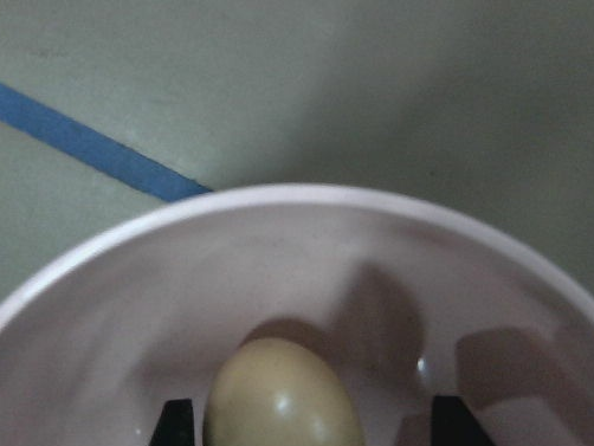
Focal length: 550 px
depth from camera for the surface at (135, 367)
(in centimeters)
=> Approximately 15.4 centimeters
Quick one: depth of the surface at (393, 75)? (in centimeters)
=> Approximately 16.0 centimeters
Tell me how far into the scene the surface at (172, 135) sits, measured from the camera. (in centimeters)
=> Approximately 15.9 centimeters
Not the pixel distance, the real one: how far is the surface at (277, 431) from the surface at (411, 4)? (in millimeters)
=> Approximately 122 millimeters
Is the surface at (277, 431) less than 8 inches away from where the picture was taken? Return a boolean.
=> True
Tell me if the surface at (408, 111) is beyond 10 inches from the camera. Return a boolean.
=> False
